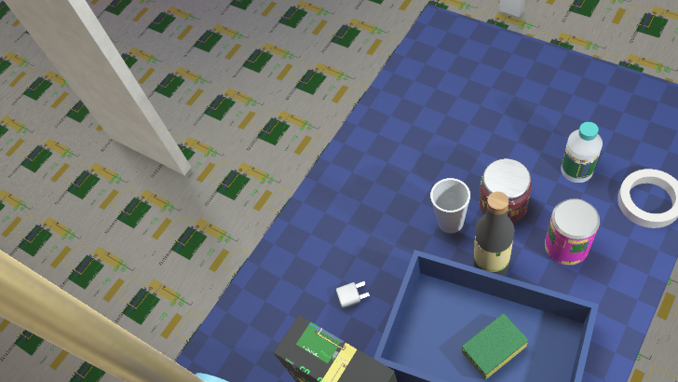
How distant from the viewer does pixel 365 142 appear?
132.6cm

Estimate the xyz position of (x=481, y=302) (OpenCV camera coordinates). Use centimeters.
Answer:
(24.3, 18.9, 111.8)

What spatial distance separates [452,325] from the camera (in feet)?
3.628

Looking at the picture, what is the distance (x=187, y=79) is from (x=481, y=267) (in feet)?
6.191

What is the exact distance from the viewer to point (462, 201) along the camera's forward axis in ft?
3.831

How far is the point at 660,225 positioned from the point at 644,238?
36 mm

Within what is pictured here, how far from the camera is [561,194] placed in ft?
3.943

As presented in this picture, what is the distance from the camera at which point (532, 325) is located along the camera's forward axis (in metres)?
1.085

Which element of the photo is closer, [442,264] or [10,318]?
[10,318]

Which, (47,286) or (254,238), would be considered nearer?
(47,286)

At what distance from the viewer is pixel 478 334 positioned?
1059mm

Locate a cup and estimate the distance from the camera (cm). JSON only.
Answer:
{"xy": [450, 200], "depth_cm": 118.8}

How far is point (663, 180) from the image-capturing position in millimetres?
1160

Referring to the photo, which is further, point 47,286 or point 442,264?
point 442,264

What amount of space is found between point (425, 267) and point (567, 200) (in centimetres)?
26.0

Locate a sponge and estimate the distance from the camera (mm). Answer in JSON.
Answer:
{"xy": [494, 346], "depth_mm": 1045}

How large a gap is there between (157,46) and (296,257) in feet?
6.183

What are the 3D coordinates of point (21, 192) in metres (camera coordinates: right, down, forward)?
(-1.201, 0.005, 2.519)

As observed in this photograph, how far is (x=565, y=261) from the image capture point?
111.4 cm

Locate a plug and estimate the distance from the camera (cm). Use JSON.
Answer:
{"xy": [350, 294], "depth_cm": 114.8}
